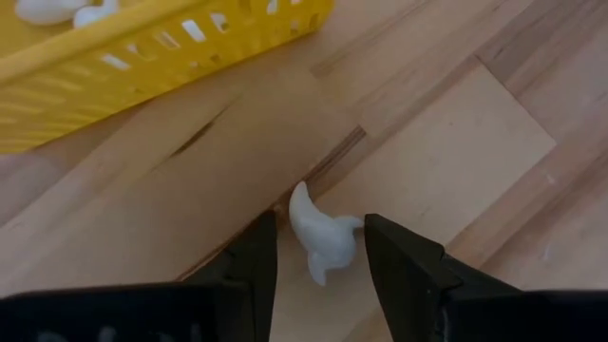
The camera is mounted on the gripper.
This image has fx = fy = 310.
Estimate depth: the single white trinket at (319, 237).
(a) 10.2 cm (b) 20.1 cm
a
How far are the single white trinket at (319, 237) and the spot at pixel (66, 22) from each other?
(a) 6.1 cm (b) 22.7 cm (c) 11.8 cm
c
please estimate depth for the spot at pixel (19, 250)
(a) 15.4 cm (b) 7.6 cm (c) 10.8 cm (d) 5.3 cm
c
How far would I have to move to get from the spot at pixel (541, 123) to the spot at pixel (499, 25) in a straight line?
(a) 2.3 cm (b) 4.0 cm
b
